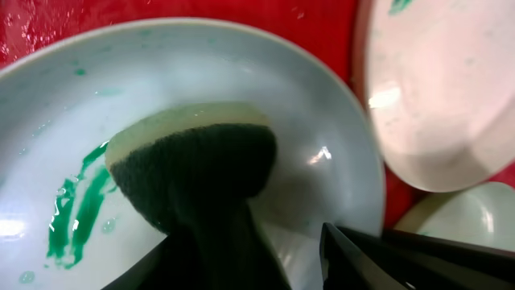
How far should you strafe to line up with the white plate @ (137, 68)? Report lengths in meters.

Looks like 0.040 meters to the left.

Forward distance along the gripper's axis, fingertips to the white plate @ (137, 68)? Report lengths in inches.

The white plate @ (137, 68) is 0.8 inches ahead.

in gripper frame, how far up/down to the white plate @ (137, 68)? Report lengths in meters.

Move 0.057 meters up.

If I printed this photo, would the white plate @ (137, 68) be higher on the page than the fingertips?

Yes.

